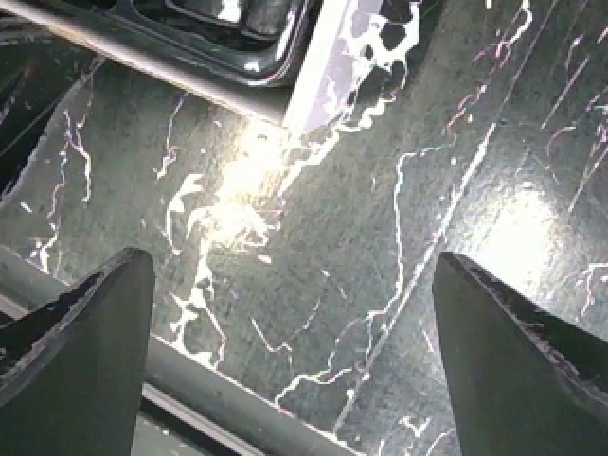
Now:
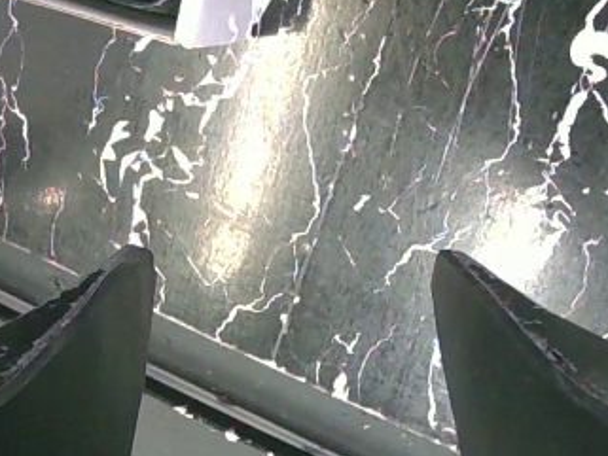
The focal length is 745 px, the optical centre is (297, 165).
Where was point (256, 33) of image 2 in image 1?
[353, 101]
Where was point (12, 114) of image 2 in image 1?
[75, 151]
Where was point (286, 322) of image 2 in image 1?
[352, 398]
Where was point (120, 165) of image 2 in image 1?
[188, 218]
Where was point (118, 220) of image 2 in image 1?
[180, 273]
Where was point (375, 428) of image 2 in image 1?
out of view
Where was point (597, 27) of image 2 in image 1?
out of view
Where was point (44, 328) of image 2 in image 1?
on the gripper
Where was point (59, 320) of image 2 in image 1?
on the gripper
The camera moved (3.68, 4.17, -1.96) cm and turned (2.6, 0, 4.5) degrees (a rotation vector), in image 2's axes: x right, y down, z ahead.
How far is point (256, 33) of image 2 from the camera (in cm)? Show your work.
Same point in image 1: (353, 101)
Lens distortion: small
Corrected for the turn = (353, 101) rotated by (-2.6, 0, -4.5) degrees = (349, 131)
Parallax in y = 131 − 33 = 98 px
Pixels from centre = 131 − 165 = -34 px
Depth = (focal length × move down − pixels from centre × move ahead) / parallax = (745 × 4.17 − (-34) × (-1.96)) / 98 = (3106.65 − 66.64) / 98 = 3040.01 / 98 = 31.0 cm
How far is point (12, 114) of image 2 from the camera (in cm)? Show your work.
Same point in image 1: (75, 151)
Lens distortion: small
Corrected for the turn = (75, 151) rotated by (-2.6, 0, -4.5) degrees = (76, 202)
Parallax in y = 202 − 114 = 88 px
Pixels from centre = 202 − 165 = 37 px
Depth = (focal length × move down − pixels from centre × move ahead) / parallax = (745 × 4.17 − 37 × (-1.96)) / 88 = (3106.65 − (-72.52)) / 88 = 3179.17 / 88 = 36.1 cm
